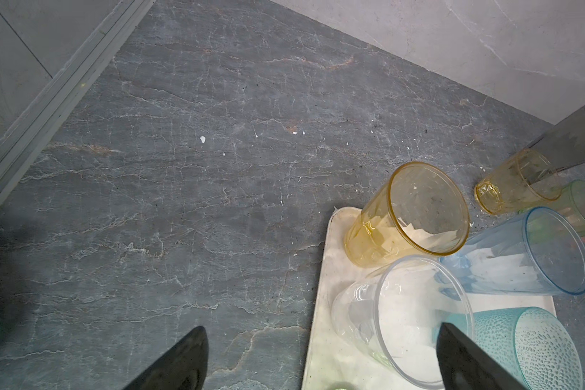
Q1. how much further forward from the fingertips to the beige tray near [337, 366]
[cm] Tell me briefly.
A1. 10.4 centimeters or so.

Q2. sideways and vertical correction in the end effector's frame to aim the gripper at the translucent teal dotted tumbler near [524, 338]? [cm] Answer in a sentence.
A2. In the end effector's frame, pointing the fingers straight at the translucent teal dotted tumbler near [524, 338] calls for a shift of 18.3 centimeters right and 11.3 centimeters down.

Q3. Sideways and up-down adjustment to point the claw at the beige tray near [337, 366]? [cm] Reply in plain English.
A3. 1.5 centimeters right and 18.7 centimeters down in the end effector's frame.

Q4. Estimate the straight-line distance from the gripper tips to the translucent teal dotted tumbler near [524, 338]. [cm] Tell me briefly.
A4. roughly 23.1 centimeters

